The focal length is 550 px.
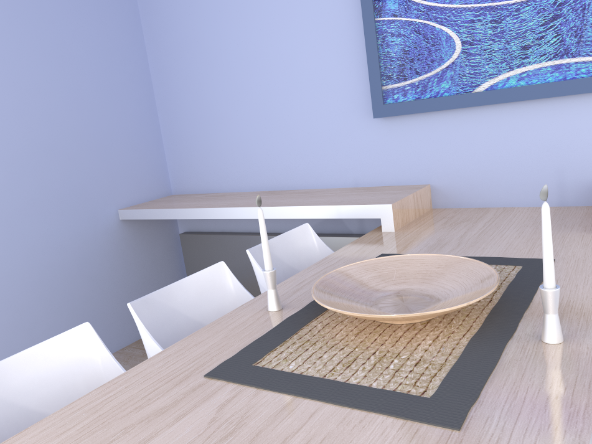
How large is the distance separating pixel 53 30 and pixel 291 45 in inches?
51.9

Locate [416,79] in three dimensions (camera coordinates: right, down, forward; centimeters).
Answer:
(56, -66, 256)

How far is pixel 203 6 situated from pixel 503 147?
189cm

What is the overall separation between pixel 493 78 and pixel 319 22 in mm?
962

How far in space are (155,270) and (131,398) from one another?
8.15ft

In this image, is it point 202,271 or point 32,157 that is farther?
point 32,157

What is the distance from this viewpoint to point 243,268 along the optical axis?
3444 mm

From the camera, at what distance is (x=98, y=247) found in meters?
3.28

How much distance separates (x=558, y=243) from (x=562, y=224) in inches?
10.4

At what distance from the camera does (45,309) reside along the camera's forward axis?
9.84ft

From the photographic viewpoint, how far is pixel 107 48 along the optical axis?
3322 millimetres

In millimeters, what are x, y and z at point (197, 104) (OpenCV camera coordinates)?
(-618, -731, 3439)

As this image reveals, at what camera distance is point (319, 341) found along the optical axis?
54.0 inches

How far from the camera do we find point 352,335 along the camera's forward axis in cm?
138

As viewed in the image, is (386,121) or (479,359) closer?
(479,359)

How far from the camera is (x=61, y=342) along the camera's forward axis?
150cm

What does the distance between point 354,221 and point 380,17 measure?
3.45 feet

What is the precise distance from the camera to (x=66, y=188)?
310cm

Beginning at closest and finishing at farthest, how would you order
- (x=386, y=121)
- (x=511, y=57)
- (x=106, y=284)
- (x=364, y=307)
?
(x=364, y=307), (x=511, y=57), (x=386, y=121), (x=106, y=284)

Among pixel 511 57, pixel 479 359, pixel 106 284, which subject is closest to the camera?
pixel 479 359

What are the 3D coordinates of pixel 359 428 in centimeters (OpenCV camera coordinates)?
(11, 37, 99)

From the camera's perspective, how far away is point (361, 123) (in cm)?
285

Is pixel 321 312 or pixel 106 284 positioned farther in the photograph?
pixel 106 284
